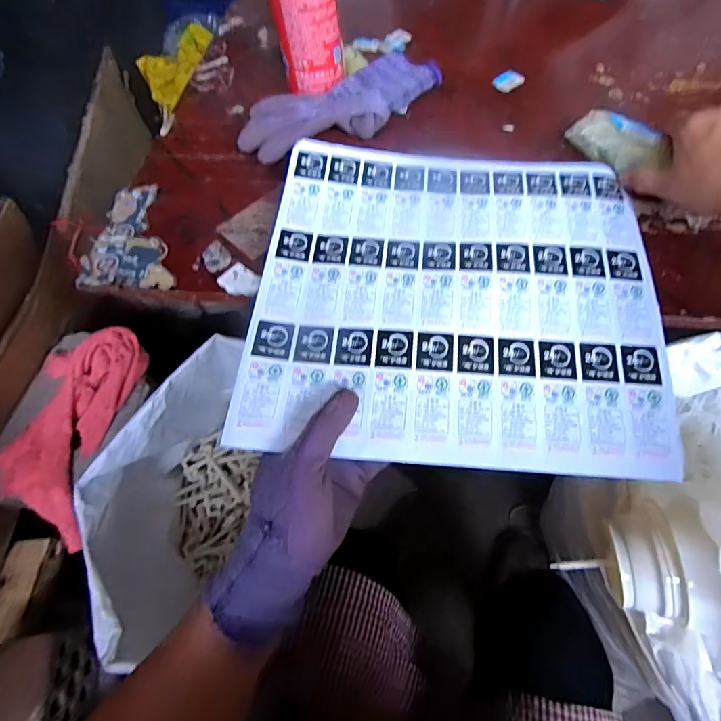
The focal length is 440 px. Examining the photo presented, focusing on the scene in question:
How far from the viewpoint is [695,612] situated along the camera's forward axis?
346 millimetres

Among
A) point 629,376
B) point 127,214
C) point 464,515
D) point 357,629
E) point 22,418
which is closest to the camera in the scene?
point 629,376

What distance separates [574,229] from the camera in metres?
0.347

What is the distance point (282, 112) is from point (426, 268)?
220 millimetres

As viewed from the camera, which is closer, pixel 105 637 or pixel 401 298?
pixel 401 298

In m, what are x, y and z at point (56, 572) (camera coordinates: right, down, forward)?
(-0.395, 0.274, 0.674)

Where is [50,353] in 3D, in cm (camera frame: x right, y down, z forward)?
(-42.2, -1.6, 66.8)

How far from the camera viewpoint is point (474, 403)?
0.316 metres

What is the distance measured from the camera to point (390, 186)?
390 millimetres

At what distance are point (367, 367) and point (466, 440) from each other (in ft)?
0.289

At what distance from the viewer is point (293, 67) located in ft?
1.370

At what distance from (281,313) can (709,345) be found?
1.448 feet

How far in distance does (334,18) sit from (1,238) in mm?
443

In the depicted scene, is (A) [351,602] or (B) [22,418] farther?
(B) [22,418]

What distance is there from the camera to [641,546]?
0.372m

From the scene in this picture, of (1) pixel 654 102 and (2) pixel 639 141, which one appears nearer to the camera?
(2) pixel 639 141

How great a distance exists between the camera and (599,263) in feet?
1.099

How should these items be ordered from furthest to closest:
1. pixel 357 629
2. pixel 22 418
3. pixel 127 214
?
pixel 22 418 > pixel 357 629 > pixel 127 214

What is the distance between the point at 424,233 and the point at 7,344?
53.4 centimetres

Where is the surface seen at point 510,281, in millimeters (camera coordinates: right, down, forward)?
(122, -63, 339)

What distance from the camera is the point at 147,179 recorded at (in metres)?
0.420

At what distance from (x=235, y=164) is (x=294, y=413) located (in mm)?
258

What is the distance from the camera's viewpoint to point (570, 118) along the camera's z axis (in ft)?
1.354
